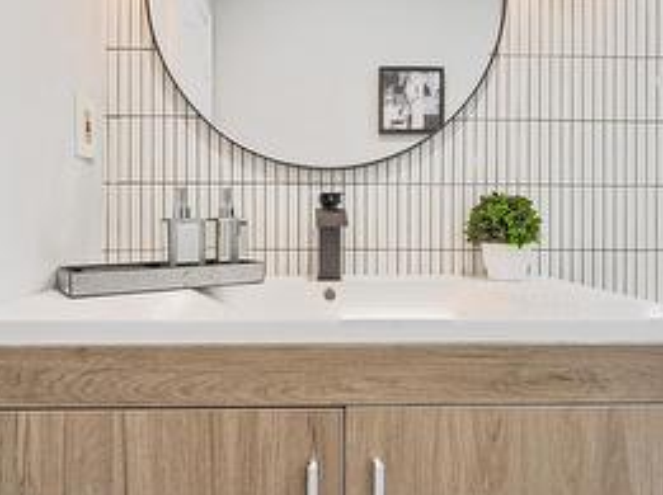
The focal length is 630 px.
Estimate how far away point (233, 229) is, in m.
1.19
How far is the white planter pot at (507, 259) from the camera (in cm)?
128.2
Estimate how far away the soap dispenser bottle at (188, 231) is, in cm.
108.6
